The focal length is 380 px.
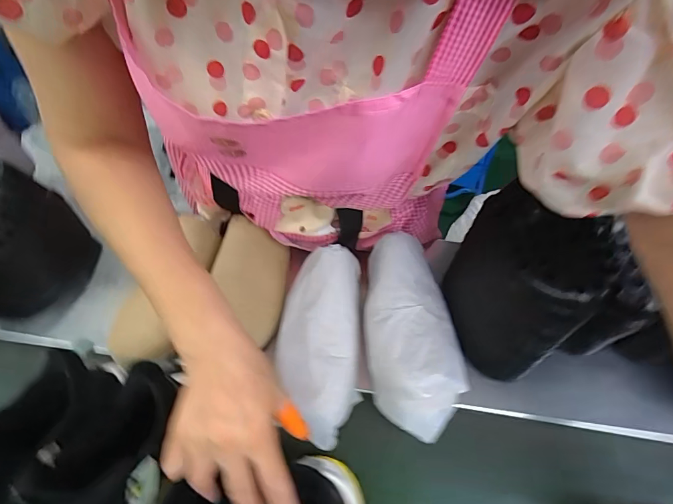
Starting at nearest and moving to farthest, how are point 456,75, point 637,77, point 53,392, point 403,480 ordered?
point 637,77 < point 456,75 < point 53,392 < point 403,480

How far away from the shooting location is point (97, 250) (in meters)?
0.576

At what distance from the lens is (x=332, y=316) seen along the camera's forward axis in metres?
0.435

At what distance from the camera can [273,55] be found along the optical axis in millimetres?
207

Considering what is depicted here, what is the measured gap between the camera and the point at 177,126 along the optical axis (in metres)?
0.242

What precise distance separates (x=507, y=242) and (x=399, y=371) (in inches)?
6.74

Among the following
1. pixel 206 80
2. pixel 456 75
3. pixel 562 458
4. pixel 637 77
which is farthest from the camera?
pixel 562 458

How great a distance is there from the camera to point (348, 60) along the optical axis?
22.2 centimetres

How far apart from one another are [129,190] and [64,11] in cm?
14.0

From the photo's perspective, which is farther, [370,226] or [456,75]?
[370,226]

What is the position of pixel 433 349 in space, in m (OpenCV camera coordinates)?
(0.107, 0.107, 0.419)

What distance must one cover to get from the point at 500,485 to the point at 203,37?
56.9cm

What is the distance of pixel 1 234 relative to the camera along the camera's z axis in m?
0.464

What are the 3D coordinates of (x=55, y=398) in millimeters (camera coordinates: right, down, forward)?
(-271, 141, 368)

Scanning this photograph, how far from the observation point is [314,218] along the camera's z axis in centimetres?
44.9

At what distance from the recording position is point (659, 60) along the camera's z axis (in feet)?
0.547

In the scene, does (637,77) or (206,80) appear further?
(206,80)

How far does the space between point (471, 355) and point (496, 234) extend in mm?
143

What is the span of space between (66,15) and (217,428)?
0.281 meters

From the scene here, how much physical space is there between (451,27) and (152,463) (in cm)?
39.5

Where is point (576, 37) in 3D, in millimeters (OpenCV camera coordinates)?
(114, -102, 181)

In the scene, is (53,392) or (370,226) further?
(370,226)

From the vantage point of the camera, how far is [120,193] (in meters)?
0.312
